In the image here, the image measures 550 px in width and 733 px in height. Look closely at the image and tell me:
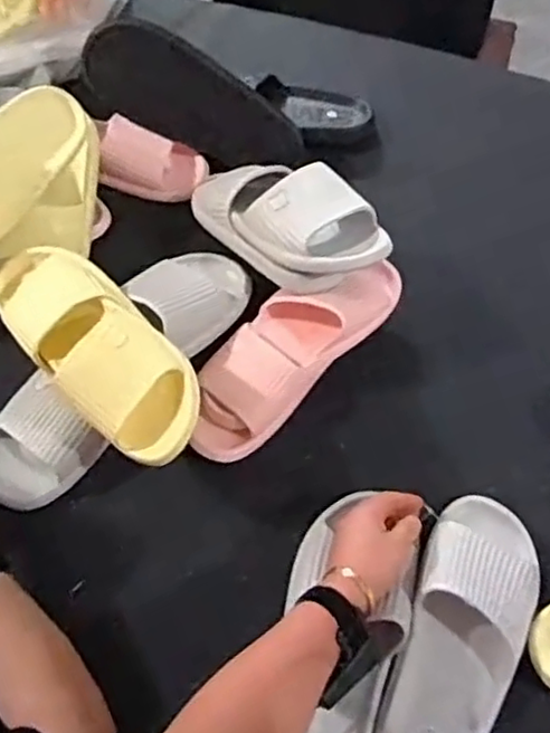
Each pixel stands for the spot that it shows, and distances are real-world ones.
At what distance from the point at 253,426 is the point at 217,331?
4.31 inches

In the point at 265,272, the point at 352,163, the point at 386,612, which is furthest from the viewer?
the point at 352,163

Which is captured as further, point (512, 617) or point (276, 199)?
point (276, 199)

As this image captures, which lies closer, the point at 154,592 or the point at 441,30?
the point at 154,592

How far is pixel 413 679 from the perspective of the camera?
641 millimetres

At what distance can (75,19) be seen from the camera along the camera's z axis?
1.07m

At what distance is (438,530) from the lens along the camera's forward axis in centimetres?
68.6

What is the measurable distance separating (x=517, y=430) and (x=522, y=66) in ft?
6.07

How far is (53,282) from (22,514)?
233 millimetres

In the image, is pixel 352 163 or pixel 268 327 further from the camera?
pixel 352 163

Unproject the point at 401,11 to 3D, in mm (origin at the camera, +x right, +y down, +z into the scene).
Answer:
(229, -640, 1341)

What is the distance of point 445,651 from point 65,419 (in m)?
0.43

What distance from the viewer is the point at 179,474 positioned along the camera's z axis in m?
0.77

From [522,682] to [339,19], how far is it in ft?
3.90

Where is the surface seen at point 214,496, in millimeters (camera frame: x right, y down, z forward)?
(-64, 138, 771)

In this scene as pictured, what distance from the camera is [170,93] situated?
92.1 cm

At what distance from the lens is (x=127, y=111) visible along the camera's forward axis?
0.93 metres

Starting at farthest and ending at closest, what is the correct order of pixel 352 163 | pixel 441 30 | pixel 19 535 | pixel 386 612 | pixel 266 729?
1. pixel 441 30
2. pixel 352 163
3. pixel 19 535
4. pixel 386 612
5. pixel 266 729

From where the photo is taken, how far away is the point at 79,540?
0.74 m

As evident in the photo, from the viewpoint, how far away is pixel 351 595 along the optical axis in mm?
587

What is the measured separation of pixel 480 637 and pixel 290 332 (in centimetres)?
35.7

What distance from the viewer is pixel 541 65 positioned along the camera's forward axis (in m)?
2.28

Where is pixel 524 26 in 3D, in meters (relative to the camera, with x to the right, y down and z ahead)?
(0.779, -1.060, 2.308)
